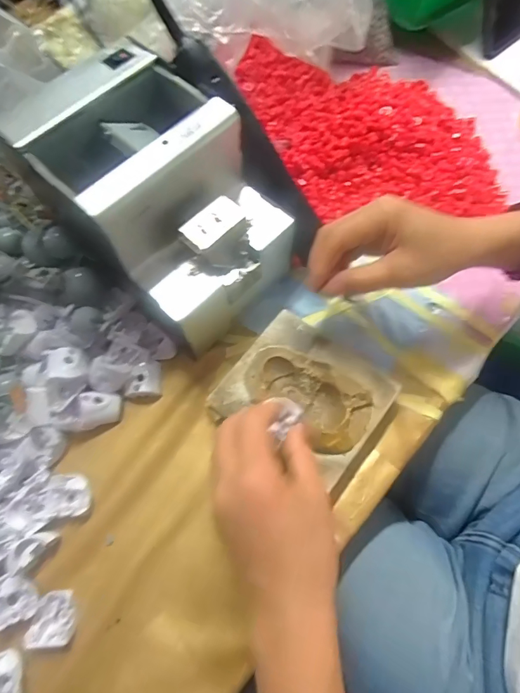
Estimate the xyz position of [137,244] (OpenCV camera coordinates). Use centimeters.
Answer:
(-9.0, -7.4, 30.1)

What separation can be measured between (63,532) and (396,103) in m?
0.52

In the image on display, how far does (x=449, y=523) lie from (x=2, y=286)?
456 mm

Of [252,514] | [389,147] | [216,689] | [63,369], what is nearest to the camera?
[252,514]

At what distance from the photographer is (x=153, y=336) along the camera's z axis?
0.36 metres

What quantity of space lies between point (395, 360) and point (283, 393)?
0.10 m

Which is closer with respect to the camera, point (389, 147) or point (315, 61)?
point (389, 147)

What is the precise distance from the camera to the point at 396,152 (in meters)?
0.42

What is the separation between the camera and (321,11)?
41.1 centimetres

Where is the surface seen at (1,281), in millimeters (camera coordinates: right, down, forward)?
(-214, -54, 337)

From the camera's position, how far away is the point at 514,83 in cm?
51.1

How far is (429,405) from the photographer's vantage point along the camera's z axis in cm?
33.9

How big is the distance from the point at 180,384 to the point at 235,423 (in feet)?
0.42

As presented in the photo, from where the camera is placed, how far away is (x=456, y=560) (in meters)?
0.37

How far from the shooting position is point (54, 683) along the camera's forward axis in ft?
0.89

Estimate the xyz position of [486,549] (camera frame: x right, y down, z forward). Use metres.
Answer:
(0.187, 0.168, 0.341)

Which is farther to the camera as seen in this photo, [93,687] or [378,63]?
[378,63]

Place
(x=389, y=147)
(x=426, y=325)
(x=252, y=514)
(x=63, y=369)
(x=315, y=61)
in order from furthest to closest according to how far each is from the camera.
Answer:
1. (x=315, y=61)
2. (x=389, y=147)
3. (x=426, y=325)
4. (x=63, y=369)
5. (x=252, y=514)

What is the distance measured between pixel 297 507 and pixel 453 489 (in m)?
0.23

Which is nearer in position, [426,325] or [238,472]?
[238,472]

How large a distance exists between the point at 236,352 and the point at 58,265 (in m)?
0.17

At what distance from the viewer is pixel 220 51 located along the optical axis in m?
0.41

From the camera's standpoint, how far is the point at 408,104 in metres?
0.45
